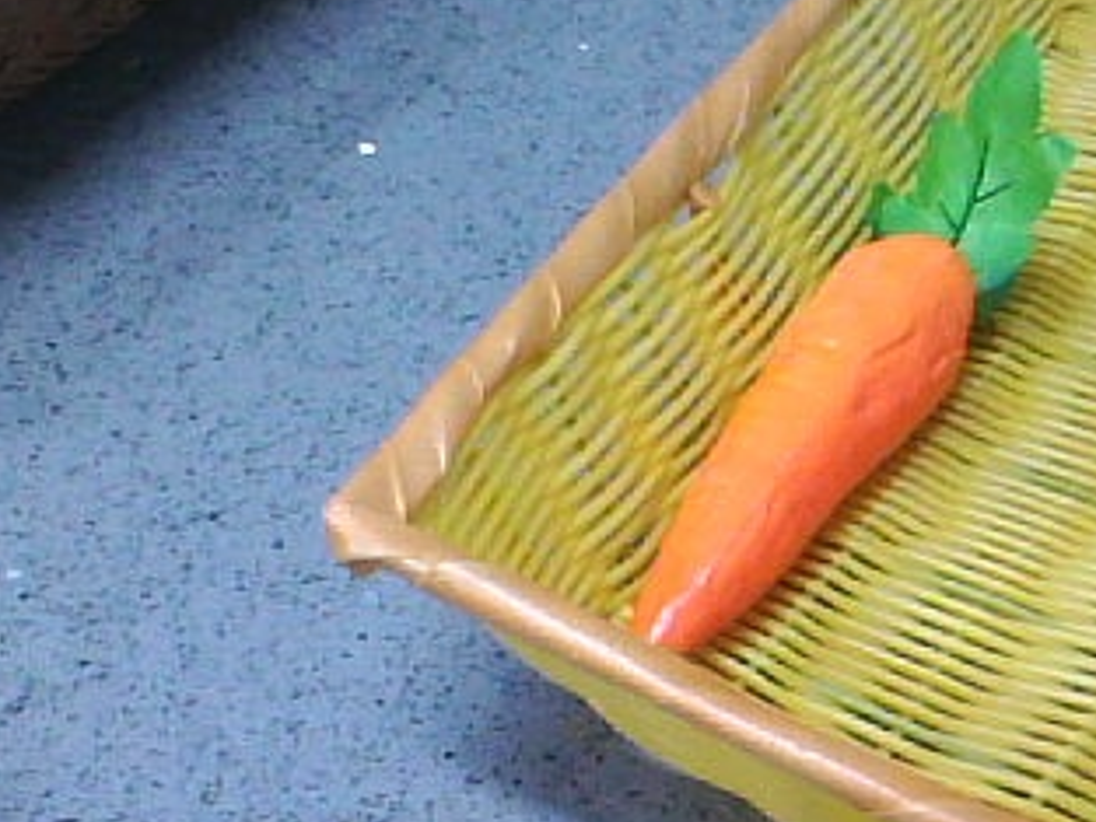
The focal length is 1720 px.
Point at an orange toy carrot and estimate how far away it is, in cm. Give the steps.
Position in the image: (866, 358)
Edges: (796, 308), (937, 406)
Size in pixels = sqrt((937 - 796)^2 + (406 - 308)^2) = 172 px
Real size: about 3.9 cm
Distance = focal length * real size / size in pixels = 1720 * 3.9 / 172 = 39.0 cm
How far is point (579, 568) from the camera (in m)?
0.354
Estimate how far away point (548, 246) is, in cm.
47.3
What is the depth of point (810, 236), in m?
0.428
